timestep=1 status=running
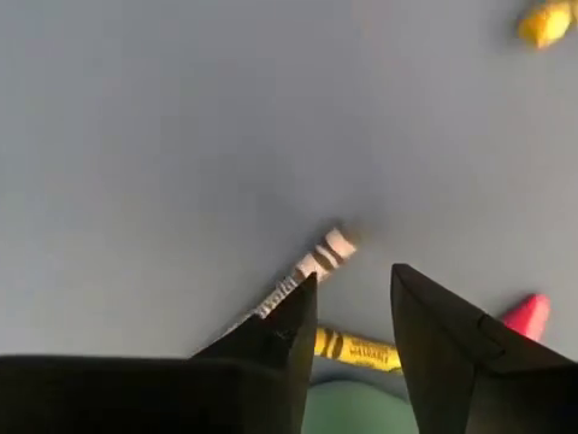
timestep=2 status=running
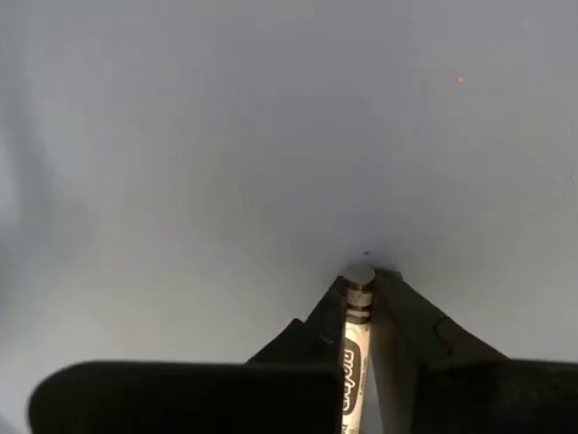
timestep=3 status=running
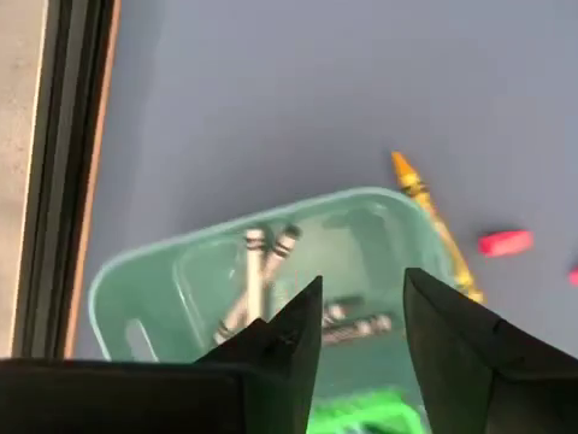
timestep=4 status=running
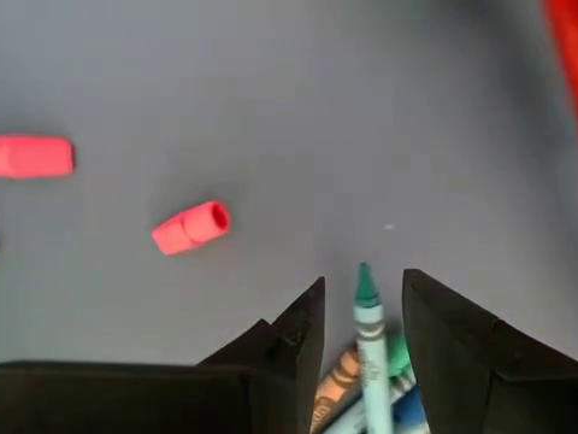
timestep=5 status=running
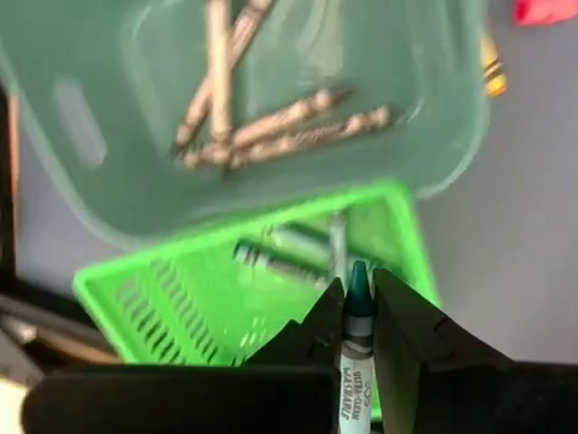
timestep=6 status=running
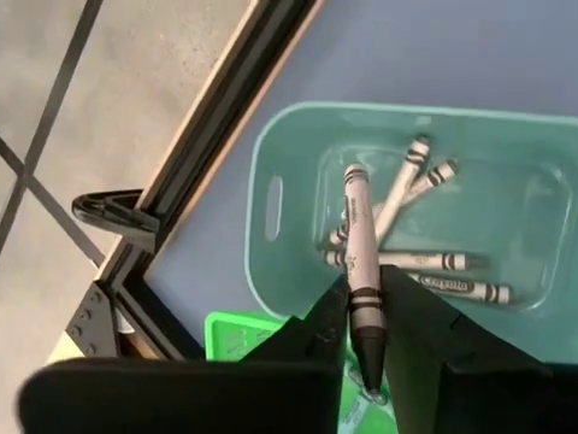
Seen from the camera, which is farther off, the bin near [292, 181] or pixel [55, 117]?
pixel [55, 117]

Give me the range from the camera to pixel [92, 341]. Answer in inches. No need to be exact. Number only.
12

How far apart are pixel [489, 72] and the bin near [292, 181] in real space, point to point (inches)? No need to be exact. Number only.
5

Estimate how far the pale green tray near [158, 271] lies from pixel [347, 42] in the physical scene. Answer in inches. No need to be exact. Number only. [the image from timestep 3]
6

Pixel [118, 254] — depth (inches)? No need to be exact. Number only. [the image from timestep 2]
4

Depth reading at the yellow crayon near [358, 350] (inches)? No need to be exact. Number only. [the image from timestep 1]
5

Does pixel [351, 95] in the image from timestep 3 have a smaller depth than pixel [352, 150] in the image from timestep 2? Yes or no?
No.

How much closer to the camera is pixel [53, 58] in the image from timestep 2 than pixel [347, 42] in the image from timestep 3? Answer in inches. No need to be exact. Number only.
4

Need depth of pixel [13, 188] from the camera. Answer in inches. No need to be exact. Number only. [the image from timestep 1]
4

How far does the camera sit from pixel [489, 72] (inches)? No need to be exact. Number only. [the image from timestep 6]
7

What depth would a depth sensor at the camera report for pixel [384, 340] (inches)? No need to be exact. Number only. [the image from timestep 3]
9

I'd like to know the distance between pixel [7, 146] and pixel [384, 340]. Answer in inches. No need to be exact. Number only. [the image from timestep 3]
49

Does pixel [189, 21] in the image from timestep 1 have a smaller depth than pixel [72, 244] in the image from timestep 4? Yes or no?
Yes.

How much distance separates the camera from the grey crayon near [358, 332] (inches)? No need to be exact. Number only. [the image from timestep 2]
3

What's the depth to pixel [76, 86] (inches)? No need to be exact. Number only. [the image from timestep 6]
58

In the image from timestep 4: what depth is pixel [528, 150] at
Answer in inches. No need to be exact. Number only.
5

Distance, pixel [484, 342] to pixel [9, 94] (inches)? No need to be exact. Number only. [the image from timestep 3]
53

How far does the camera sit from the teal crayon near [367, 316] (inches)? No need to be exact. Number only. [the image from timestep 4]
5

